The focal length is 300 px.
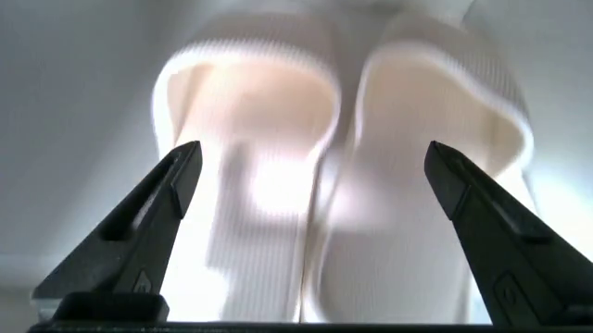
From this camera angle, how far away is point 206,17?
0.242 meters

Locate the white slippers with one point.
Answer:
(343, 185)
